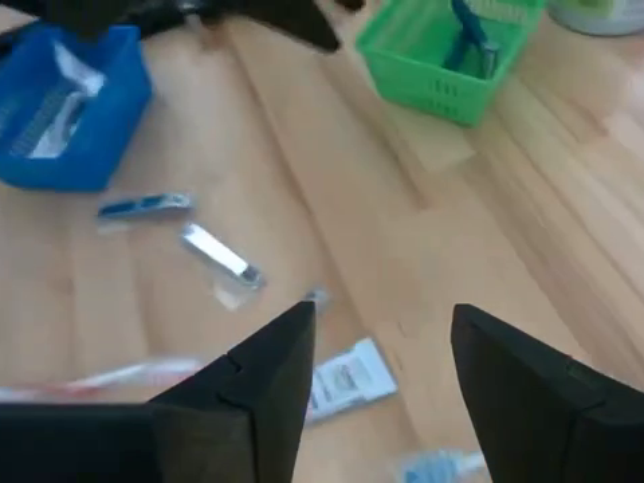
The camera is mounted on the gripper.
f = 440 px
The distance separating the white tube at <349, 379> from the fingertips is 159 millimeters.
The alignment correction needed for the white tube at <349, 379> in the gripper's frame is 12 millimeters to the left and 109 millimeters down.
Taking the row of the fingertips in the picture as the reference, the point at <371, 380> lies below it.
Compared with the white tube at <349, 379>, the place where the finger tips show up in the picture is higher.
